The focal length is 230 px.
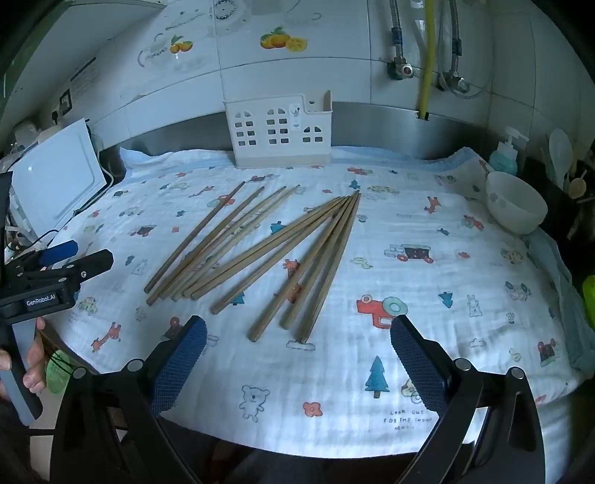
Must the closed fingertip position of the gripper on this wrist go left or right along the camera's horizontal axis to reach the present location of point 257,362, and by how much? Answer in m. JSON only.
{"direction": "left", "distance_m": 0.031}

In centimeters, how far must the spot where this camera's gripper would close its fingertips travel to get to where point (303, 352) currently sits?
5.3

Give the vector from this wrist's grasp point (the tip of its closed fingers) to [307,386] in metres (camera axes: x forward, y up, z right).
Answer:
(0.014, -0.058, 0.007)

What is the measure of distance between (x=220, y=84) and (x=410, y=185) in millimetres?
460

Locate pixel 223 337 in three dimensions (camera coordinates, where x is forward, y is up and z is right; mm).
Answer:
(176, -70, -61)

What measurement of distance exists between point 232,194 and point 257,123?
141mm

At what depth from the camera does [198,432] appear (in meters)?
0.115

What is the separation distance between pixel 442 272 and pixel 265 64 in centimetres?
50.5

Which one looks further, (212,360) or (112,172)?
(112,172)

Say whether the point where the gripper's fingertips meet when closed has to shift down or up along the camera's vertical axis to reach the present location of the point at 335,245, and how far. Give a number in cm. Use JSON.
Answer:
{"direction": "up", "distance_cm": 4.5}

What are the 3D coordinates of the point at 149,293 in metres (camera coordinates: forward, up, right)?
(0.213, -0.045, -0.163)

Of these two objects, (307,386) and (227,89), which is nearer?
(307,386)

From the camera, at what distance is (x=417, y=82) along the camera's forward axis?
0.346m

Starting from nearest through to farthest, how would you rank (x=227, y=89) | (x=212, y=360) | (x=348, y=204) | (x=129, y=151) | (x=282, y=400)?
(x=282, y=400), (x=212, y=360), (x=348, y=204), (x=227, y=89), (x=129, y=151)

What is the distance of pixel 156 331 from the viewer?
179 millimetres

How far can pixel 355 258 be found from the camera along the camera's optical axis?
0.232 m

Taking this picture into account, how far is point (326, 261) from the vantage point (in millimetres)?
231

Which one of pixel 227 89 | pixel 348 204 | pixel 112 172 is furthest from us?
pixel 112 172

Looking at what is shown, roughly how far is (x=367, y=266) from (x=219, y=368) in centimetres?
16.7

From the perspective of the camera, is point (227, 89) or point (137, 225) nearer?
point (137, 225)

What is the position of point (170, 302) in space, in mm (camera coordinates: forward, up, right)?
(204, -50, -128)

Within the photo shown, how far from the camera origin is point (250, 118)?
0.351 meters

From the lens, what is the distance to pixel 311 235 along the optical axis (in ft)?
0.865

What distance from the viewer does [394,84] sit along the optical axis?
36.4 centimetres

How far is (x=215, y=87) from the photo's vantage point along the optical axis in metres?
0.403

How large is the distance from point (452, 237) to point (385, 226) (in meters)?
0.094

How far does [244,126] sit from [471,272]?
0.417 m
